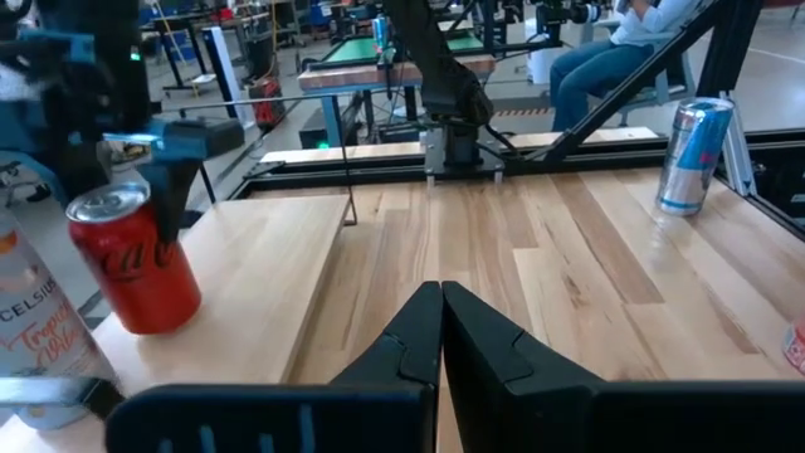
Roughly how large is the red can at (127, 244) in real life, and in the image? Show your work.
Physical size ≈ 13.0 cm
Endpoints: (95, 188), (175, 327)
Apparent size = √((175 − 95)² + (327 − 188)²) = 160 px
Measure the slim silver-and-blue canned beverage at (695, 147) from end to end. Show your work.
Physical size ≈ 13.9 cm
Endpoints: (679, 214), (708, 98)
Apparent size = √((708 − 679)² + (214 − 98)²) = 120 px
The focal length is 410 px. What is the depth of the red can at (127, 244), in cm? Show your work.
Distance from the camera = focal length × physical size ÷ apparent size = 410 × 13.0 ÷ 160 = 33.3 cm
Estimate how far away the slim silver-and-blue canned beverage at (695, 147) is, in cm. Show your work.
Distance from the camera = focal length × physical size ÷ apparent size = 410 × 13.9 ÷ 120 = 47.5 cm
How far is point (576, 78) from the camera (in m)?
2.285
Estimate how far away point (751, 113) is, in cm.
274.1
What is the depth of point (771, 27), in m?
4.932
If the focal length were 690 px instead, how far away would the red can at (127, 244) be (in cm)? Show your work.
Distance from the camera = focal length × physical size ÷ apparent size = 690 × 13.0 ÷ 160 = 56.1 cm
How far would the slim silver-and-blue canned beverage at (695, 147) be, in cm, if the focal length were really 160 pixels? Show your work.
Distance from the camera = focal length × physical size ÷ apparent size = 160 × 13.9 ÷ 120 = 18.5 cm
